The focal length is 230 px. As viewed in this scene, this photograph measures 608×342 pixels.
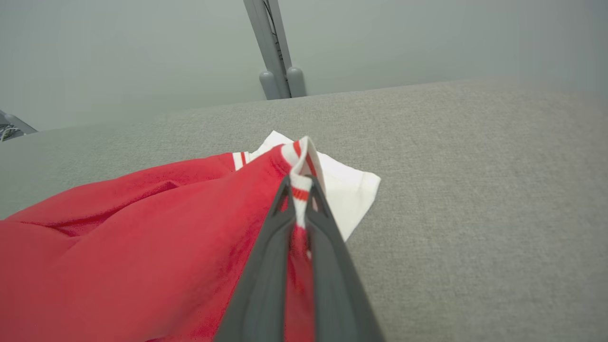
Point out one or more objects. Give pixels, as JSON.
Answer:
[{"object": "garment", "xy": [143, 247]}]

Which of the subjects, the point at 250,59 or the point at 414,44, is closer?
the point at 414,44

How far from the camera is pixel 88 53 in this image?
553 mm

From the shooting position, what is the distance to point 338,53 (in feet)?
1.715

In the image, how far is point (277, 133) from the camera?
0.258 m

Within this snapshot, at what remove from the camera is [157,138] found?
312mm

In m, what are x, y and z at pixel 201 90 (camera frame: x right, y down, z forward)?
(-0.278, -0.209, 0.632)

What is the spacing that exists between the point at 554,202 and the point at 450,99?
0.144m

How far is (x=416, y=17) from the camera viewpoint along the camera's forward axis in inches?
17.52

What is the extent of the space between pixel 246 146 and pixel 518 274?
10.39 inches

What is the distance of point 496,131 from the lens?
0.743ft

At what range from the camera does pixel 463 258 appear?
16.7 centimetres

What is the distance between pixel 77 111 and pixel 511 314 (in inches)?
42.52

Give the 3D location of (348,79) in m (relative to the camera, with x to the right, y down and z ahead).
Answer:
(0.112, -0.220, 0.576)

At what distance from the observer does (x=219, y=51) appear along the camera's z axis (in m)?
0.533

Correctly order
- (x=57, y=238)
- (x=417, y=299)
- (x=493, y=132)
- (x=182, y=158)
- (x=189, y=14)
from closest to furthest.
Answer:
(x=417, y=299)
(x=57, y=238)
(x=493, y=132)
(x=182, y=158)
(x=189, y=14)

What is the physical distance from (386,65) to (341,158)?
16.03 inches

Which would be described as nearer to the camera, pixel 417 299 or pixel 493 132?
pixel 417 299
